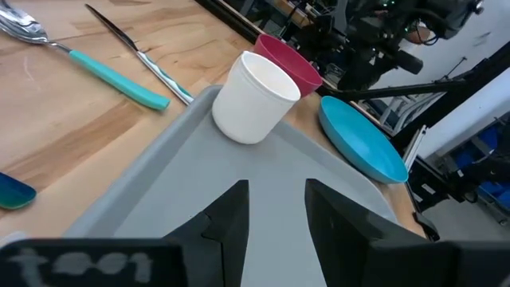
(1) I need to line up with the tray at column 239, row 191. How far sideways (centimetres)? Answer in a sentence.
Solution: The lateral offset of the tray at column 239, row 191 from the gripper fingertips is 1.6 cm to the left.
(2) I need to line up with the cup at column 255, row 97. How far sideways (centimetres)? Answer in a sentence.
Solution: The lateral offset of the cup at column 255, row 97 from the gripper fingertips is 1.2 cm to the left.
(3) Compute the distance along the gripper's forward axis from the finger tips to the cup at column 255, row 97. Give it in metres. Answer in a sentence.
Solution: Counting only the direction the gripper points, the cup at column 255, row 97 is ahead of the jaw tips by 0.188 m.
